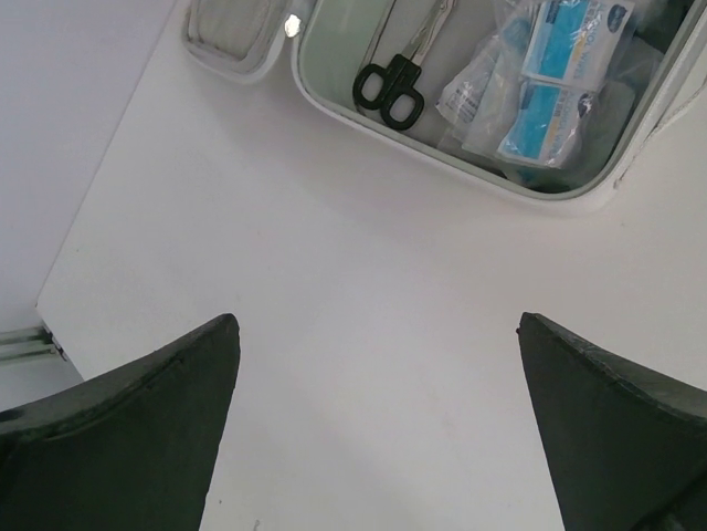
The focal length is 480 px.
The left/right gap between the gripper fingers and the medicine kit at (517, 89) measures 85 mm to the right.
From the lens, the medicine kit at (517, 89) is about 297 mm away.
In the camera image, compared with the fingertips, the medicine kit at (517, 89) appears higher.
